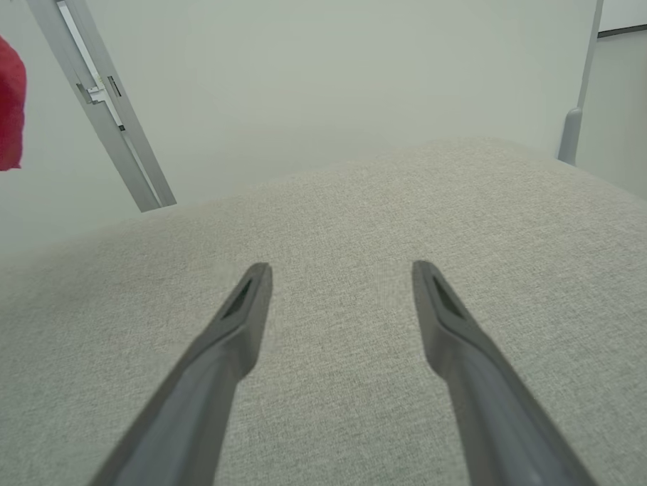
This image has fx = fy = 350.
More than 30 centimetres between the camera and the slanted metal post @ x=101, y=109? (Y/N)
Y
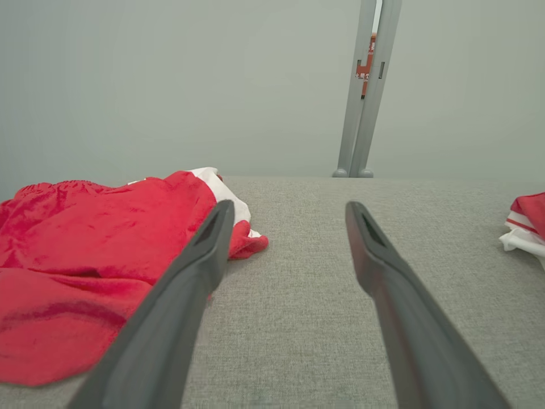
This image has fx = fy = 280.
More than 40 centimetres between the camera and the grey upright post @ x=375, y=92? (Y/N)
Y
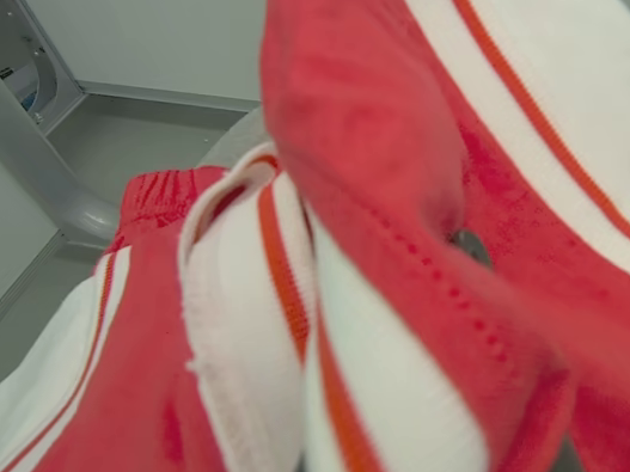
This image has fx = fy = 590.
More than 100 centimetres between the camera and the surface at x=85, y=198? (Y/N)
N
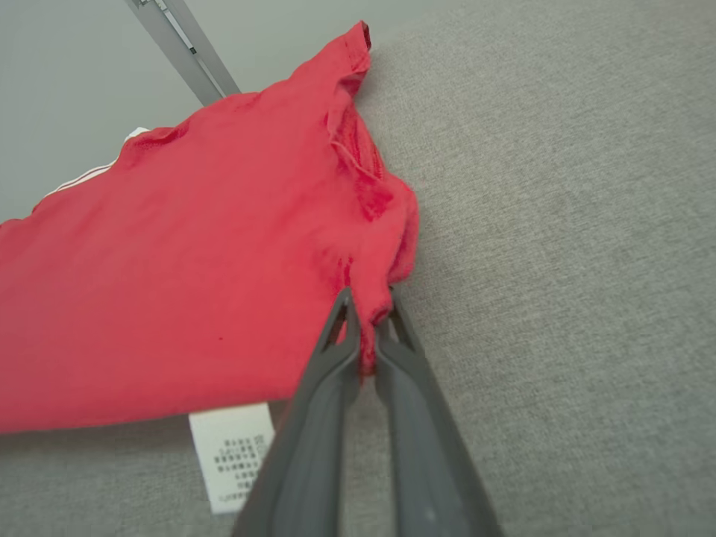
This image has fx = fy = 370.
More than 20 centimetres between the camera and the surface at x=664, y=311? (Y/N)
N
